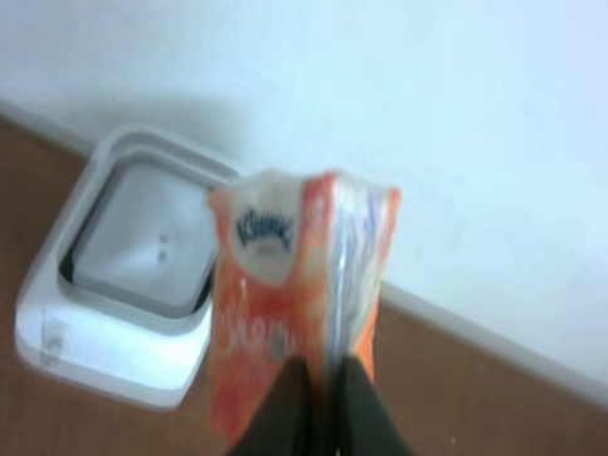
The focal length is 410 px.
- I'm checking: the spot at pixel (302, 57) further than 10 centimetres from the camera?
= yes
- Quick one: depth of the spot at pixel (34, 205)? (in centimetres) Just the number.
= 27.7
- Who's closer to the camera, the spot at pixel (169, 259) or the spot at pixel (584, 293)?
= spot at pixel (169, 259)
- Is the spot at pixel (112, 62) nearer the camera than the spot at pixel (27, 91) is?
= yes
